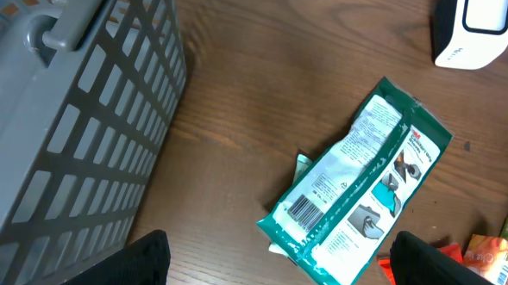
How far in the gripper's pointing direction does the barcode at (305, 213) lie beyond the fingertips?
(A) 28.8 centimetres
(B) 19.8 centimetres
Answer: (B)
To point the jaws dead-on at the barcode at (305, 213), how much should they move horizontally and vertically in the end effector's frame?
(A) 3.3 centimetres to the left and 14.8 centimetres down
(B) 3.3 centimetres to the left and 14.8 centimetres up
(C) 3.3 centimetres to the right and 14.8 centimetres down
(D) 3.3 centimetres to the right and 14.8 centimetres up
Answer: (C)
